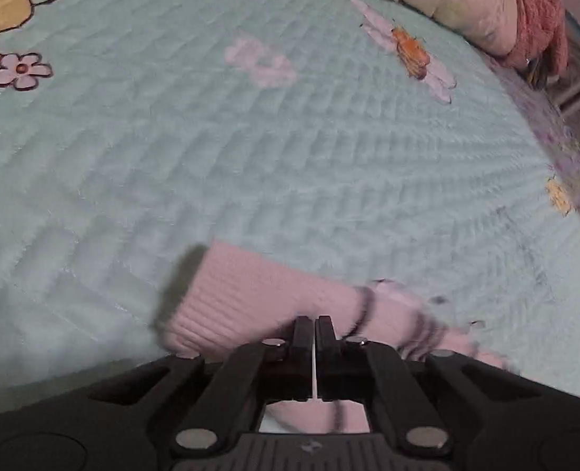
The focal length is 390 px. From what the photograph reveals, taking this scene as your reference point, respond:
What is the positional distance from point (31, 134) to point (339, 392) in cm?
16.4

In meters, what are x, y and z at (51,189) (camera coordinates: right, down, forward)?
(-0.101, -0.019, 0.142)

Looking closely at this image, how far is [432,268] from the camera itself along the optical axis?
0.873 ft

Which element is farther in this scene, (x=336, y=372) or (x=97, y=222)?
(x=97, y=222)

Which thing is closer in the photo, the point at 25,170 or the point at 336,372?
the point at 336,372

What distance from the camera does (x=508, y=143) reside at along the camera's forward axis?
1.803 feet

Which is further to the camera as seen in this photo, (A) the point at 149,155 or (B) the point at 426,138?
(B) the point at 426,138

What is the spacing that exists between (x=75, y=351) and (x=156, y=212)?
0.07 metres

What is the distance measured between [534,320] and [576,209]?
569 millimetres

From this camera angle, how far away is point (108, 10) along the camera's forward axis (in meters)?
0.20

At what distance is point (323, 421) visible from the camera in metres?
0.14

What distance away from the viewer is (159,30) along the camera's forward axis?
0.22 meters

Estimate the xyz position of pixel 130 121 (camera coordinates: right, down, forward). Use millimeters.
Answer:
(-81, -57, 179)

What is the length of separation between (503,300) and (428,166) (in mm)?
140

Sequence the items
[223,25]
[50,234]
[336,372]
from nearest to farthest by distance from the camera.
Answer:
[336,372] → [50,234] → [223,25]

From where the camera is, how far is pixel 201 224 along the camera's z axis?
0.582 ft

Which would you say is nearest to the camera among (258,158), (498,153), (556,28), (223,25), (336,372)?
(336,372)

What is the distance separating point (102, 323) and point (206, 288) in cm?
4.3

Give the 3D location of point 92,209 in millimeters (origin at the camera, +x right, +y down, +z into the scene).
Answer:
(-83, -11, 150)

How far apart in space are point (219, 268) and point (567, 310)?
466mm

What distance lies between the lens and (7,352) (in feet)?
0.35

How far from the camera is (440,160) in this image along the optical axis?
358 mm

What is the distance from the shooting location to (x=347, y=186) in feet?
0.82
